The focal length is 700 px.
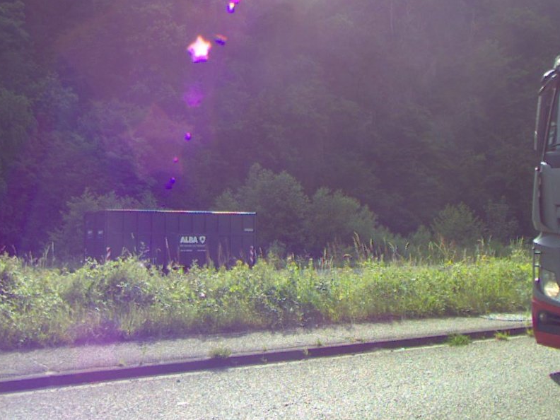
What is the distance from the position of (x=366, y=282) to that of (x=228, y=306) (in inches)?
122

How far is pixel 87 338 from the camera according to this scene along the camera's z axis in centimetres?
735

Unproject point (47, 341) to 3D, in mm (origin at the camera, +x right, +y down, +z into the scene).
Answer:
(-2425, 1318, 6943)

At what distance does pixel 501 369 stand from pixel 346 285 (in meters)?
4.08

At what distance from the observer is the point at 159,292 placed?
9.07 metres

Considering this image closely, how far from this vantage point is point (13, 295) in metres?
7.87

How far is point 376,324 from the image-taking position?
9254 millimetres

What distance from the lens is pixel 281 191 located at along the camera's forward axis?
47.2m

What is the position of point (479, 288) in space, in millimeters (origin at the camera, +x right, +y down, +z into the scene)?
(3287, 1282, 12584)

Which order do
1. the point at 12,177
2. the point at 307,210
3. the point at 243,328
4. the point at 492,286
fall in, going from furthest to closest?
the point at 12,177 > the point at 307,210 > the point at 492,286 > the point at 243,328

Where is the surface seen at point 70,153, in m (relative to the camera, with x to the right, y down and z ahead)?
(-23.73, -6.26, 76.30)

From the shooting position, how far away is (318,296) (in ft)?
33.2

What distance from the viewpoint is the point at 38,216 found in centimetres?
7439

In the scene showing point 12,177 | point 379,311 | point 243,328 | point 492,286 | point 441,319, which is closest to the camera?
point 243,328

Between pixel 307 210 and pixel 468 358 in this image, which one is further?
pixel 307 210

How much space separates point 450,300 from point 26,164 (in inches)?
2695

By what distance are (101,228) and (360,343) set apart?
1981 cm

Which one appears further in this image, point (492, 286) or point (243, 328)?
point (492, 286)

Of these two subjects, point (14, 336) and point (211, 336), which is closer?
point (14, 336)

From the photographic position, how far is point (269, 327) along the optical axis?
28.4 ft

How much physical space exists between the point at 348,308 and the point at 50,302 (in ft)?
14.4

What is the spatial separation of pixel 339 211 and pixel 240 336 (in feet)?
133

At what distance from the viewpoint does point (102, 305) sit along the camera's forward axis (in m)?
8.16
